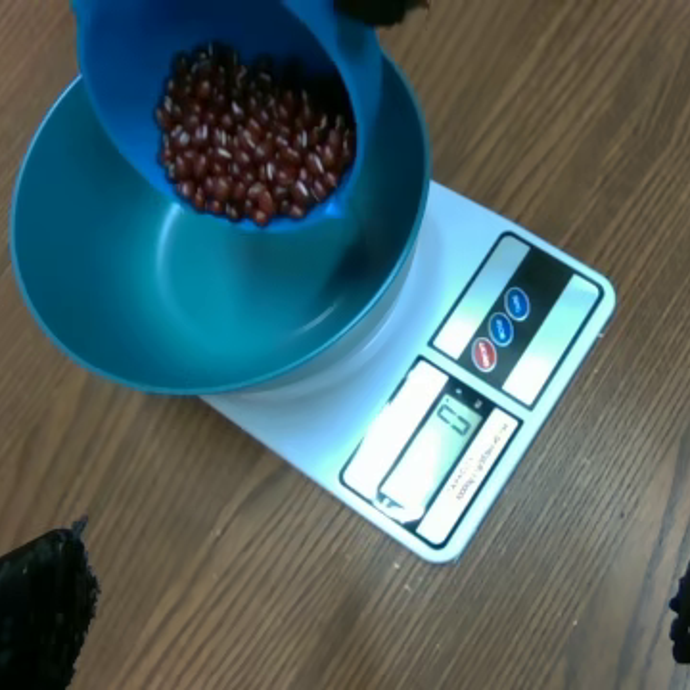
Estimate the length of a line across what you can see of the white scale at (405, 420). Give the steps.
Physical size ≈ 15.0 cm
Opposite edges: (324, 488), (513, 225)
Size in the image = √((513 - 324)² + (488 - 225)²) = 324 px
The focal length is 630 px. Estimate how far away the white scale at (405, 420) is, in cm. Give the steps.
Depth = focal length × physical size / size in the image = 630 × 15.0 / 324 = 29.2 cm
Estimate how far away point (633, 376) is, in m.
0.29
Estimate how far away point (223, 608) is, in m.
0.28
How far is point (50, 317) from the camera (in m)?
0.23
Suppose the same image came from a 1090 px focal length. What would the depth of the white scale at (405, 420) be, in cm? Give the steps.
Depth = focal length × physical size / size in the image = 1090 × 15.0 / 324 = 50.5 cm
